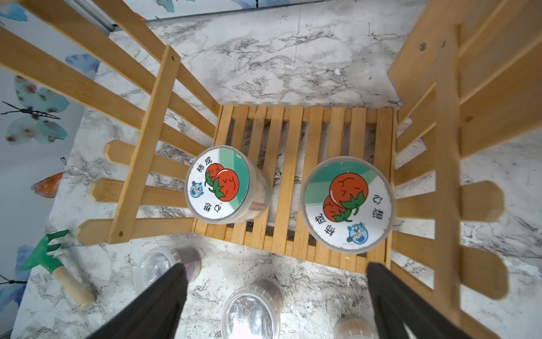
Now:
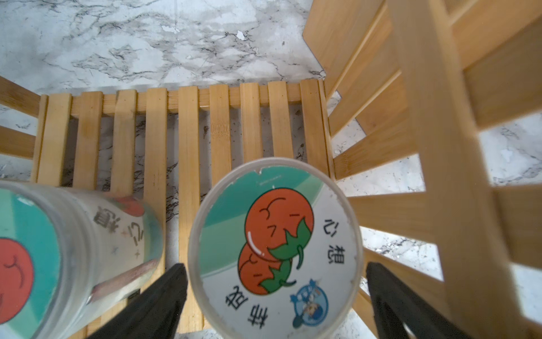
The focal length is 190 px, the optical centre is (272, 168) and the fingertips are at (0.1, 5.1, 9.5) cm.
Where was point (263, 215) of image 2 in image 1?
[340, 184]
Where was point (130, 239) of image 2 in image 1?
[262, 187]
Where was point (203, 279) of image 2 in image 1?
[306, 206]
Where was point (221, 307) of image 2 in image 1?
[312, 220]
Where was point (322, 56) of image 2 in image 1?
[401, 90]
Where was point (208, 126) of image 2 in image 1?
[305, 133]
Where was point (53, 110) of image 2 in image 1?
[224, 113]
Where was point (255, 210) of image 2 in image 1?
[336, 181]
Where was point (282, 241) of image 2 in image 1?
[348, 199]
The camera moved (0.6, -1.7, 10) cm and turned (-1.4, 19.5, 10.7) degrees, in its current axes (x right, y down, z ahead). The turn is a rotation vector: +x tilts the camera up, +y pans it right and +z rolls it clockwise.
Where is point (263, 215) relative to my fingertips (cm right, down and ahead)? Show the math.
In image 1: (340, 184)
Lens distortion: small
With the camera's turn undone = (340, 184) rotated by (1.4, -19.5, -10.7) degrees = (274, 172)
Shift in y = 172 − 215 = -43 px
Pixels from centre = 172 − 168 = 4 px
Depth = (focal length × move down − pixels from centre × move ahead) ÷ shift = (190 × (-1.7) − 4 × 10) ÷ (-43) = (-323 − 40) ÷ (-43) = -363 ÷ (-43) = 8.4 cm
Right of the camera = (x − centre x) × depth ÷ focal length = (263 − 272) × 8.4 ÷ 190 = -0.4 cm
Down from the camera = (y − centre y) × depth ÷ focal length = (215 − 168) × 8.4 ÷ 190 = 2.1 cm
Offset = (right, down, depth) − fingertips = (-0.4, 2.1, 8.4) − (0.1, 5.1, 9.5) = (-0.5, -3.0, -1.1) cm
Is that point where the fingertips would close? no
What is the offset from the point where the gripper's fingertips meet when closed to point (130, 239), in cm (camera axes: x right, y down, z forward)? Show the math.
In image 1: (262, 187)
Lens distortion: small
With the camera's turn undone = (262, 187) rotated by (1.4, -19.5, -10.7) degrees = (197, 192)
Shift in x = 197 − 130 = 67 px
Pixels from centre = 197 − 272 = -75 px
Depth = (focal length × move right − pixels from centre × move ahead) ÷ shift = (190 × 0.6 − (-75) × 10) ÷ 67 = (114 − (-750)) ÷ 67 = 864 ÷ 67 = 12.9 cm
Right of the camera ≈ -9.7 cm
Down from the camera ≈ 4.6 cm
Offset = (right, down, depth) − fingertips = (-9.7, 4.6, 12.9) − (0.1, 5.1, 9.5) = (-9.8, -0.5, 3.4) cm
Is that point where the fingertips would close? no
